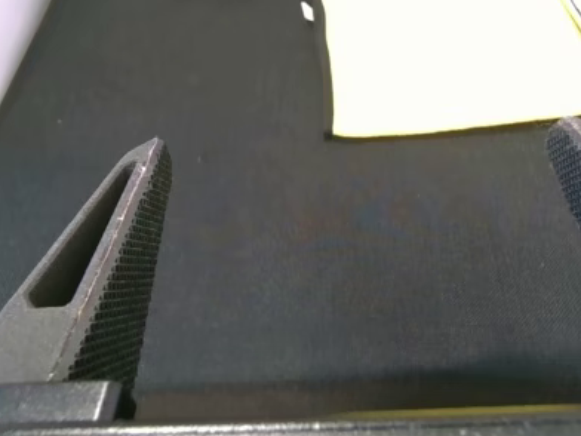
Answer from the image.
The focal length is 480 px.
[INFO] distance pixel (538, 79) to the yellow towel located at (463, 39): 83 mm
[INFO] the yellow towel located at (463, 39) range from camera: 467 mm
[INFO] depth reading for pixel (89, 387): 68 mm
